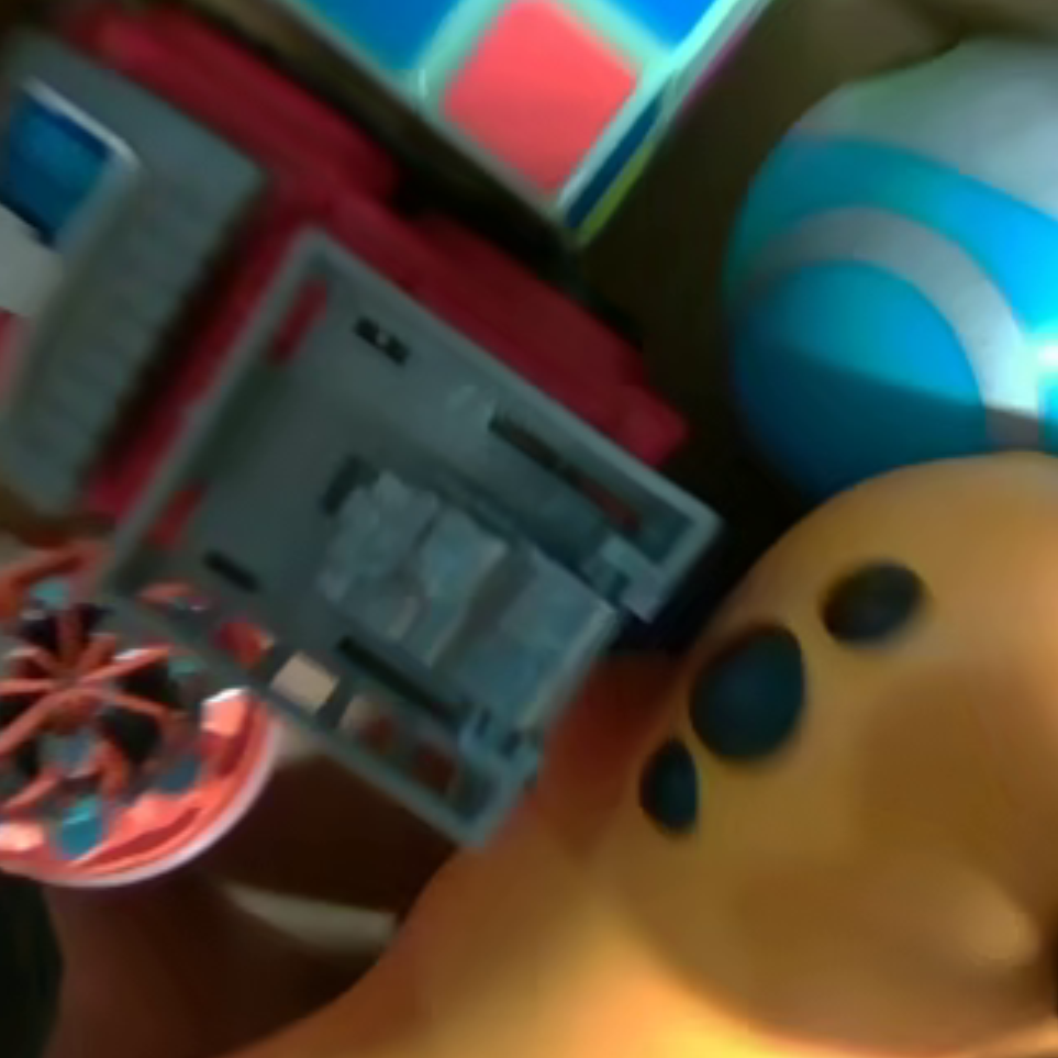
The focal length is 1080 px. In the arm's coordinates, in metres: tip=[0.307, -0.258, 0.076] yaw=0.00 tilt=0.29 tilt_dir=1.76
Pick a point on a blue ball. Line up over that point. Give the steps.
Blue ball: pixel (987, 278)
Where the gripper would land: (549, 826)
Error right in the image ≈ 0.044 m
Error up in the image ≈ 0.060 m
Image right, in the arm's axes = (cos(yaw), sin(yaw)) = (cos(0.00), sin(0.00)) = (1.000, 0.000)
Image up, in the arm's axes = (-sin(yaw), cos(yaw)) = (0.000, 1.000)
Move = error right × image right + error up × image up = 0.044 × (1.000, 0.000) + 0.060 × (0.000, 1.000) = (0.044, 0.060) m
Target = tip + move = (0.307, -0.258) + (0.044, 0.060) = (0.351, -0.198) m
Distance to move = √(0.044² + 0.060²) = 0.074 m
Lined up before moving (within 0.02 m)? 0.074 ≥ 0.02, so no
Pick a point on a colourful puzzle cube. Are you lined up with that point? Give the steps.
Colourful puzzle cube: pixel (548, 57)
Where the gripper would land: (549, 826)
Error right in the image ≈ -0.001 m
Error up in the image ≈ 0.081 m
Image right, in the arm's axes = (cos(yaw), sin(yaw)) = (cos(0.00), sin(0.00)) = (1.000, 0.000)
Image up, in the arm's axes = (-sin(yaw), cos(yaw)) = (0.000, 1.000)
Move = error right × image right + error up × image up = -0.001 × (1.000, 0.000) + 0.081 × (0.000, 1.000) = (-0.001, 0.081) m
Target = tip + move = (0.307, -0.258) + (-0.001, 0.081) = (0.306, -0.177) m
Distance to move = √((-0.001)² + 0.081²) = 0.081 m
Lined up (within 0.02 m)? 0.081 ≥ 0.02, so no
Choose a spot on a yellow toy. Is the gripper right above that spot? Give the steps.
Yellow toy: pixel (1023, 700)
Where the gripper would land: (549, 826)
Error right in the image ≈ 0.041 m
Error up in the image ≈ 0.023 m
Image right, in the arm's axes = (cos(yaw), sin(yaw)) = (cos(0.00), sin(0.00)) = (1.000, 0.000)
Image up, in the arm's axes = (-sin(yaw), cos(yaw)) = (0.000, 1.000)
Move = error right × image right + error up × image up = 0.041 × (1.000, 0.000) + 0.023 × (0.000, 1.000) = (0.041, 0.023) m
Target = tip + move = (0.307, -0.258) + (0.041, 0.023) = (0.348, -0.235) m
Distance to move = √(0.041² + 0.023²) = 0.047 m
Lined up (within 0.02 m)? 0.047 ≥ 0.02, so no
